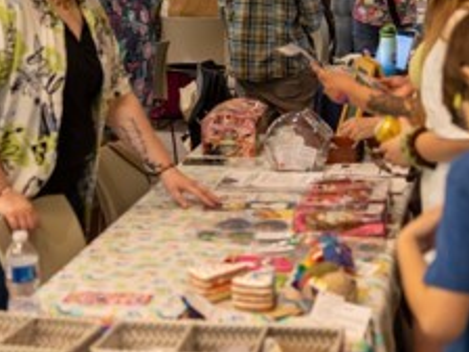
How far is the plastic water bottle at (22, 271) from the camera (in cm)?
229.7
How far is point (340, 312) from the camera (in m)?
2.088
